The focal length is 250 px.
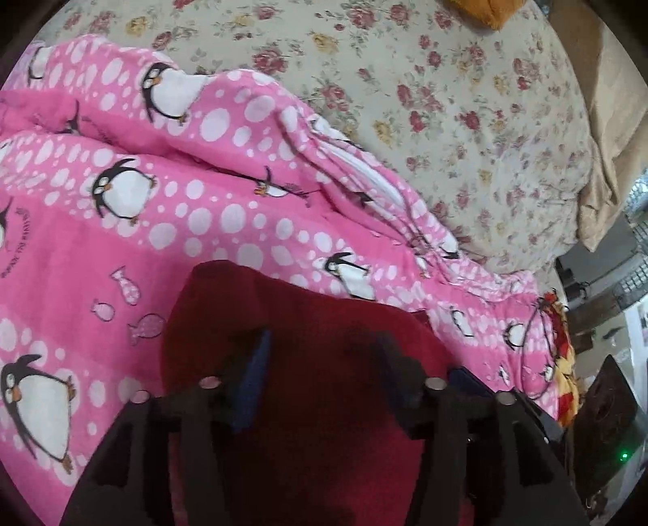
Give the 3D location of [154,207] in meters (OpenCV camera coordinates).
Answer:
(-0.113, -0.043, 0.135)

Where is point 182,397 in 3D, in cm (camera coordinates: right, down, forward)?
(-4.8, 4.2, 6.6)

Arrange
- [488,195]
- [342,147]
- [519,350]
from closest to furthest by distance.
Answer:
[342,147]
[488,195]
[519,350]

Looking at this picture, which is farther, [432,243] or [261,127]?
[432,243]

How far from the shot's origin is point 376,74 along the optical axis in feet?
0.580

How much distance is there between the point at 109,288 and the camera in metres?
0.095

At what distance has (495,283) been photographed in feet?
1.159

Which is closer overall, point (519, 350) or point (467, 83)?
point (467, 83)

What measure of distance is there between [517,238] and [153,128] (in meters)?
0.520

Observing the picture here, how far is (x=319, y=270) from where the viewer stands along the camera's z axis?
0.186 meters

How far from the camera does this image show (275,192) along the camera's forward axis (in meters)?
0.186

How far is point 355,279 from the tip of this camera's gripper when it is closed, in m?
0.086

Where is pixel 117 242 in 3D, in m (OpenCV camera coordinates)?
(-0.121, -0.017, 0.108)

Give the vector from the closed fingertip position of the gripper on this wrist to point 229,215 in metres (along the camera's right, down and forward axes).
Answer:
(-0.068, -0.075, 0.036)

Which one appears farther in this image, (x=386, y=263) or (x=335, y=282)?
(x=386, y=263)

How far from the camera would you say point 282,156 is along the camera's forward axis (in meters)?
0.173

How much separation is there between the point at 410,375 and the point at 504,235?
37.2 cm

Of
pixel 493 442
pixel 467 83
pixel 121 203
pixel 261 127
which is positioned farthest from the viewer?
pixel 467 83

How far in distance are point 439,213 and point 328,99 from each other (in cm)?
16.3

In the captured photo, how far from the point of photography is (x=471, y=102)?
217 mm

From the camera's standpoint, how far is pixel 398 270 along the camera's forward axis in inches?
9.52

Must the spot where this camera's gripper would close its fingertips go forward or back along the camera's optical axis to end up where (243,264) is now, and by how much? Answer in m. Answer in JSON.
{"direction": "forward", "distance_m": 0.027}

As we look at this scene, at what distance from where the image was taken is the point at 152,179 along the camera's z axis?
0.137 m

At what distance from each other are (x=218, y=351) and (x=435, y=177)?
0.257 meters

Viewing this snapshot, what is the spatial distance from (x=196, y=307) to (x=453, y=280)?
31.8 cm

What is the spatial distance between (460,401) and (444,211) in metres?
0.232

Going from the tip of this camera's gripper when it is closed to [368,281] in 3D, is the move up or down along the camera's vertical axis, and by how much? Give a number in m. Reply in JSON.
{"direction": "up", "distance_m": 0.026}
